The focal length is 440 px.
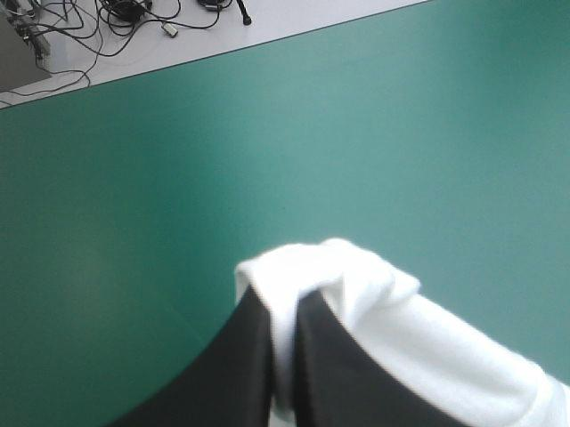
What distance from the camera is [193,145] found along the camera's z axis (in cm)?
37.1

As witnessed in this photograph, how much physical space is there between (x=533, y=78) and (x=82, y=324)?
1.295 ft

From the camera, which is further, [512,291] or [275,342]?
[512,291]

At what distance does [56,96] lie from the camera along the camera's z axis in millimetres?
415

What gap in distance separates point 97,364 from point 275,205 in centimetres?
16.1

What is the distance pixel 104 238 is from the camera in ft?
1.11

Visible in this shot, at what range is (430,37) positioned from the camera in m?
0.40

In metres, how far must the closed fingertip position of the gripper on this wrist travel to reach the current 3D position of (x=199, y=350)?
0.19

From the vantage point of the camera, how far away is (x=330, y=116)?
369 mm

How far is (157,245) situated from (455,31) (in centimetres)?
31.8

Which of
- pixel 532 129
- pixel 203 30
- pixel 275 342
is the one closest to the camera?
pixel 275 342

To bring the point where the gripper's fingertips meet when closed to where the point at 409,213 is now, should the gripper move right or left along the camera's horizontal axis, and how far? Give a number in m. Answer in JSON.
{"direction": "right", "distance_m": 0.091}

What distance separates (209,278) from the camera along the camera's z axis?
1.025 feet

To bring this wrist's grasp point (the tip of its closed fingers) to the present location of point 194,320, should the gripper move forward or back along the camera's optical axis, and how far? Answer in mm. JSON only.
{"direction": "forward", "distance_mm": 180}

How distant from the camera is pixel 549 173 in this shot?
12.70 inches

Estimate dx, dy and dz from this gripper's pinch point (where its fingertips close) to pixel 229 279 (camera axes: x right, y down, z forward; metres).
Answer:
(-0.039, 0.031, 0.190)

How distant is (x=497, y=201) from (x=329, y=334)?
273 mm

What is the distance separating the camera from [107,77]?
1565mm

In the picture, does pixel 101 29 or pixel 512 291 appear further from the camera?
pixel 101 29

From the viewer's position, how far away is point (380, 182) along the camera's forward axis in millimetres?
334

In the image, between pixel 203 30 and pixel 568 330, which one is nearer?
pixel 568 330

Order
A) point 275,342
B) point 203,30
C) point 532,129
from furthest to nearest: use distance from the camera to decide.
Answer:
point 203,30, point 532,129, point 275,342

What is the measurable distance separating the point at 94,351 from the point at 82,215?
0.11m

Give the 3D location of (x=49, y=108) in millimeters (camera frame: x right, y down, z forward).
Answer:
(-214, -76, 409)

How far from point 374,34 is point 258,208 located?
0.668 feet

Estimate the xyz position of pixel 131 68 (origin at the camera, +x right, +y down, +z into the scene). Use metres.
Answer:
(-0.534, -0.437, 1.574)

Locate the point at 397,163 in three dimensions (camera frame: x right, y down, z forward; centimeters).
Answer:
(8.9, -2.2, 34.1)
